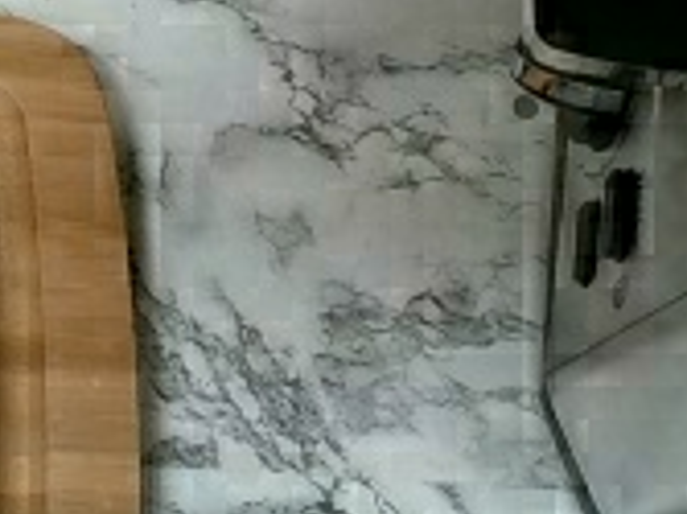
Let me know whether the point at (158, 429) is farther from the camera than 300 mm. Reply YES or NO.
NO.

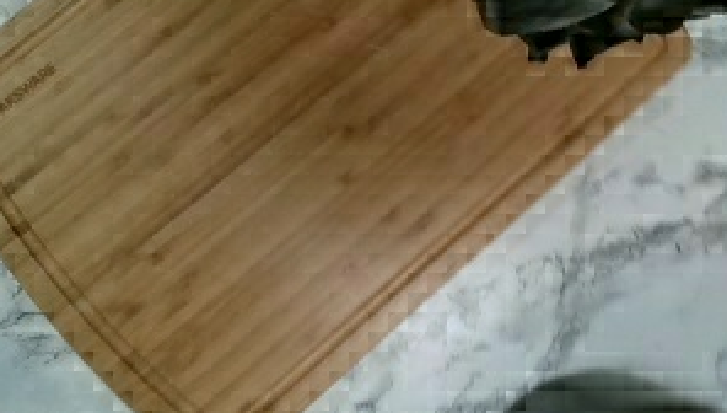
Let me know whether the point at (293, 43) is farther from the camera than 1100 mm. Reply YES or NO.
NO.

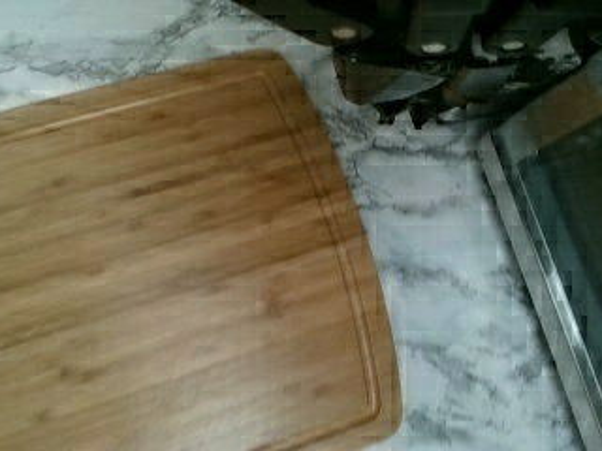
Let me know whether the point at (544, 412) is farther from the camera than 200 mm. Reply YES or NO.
YES.

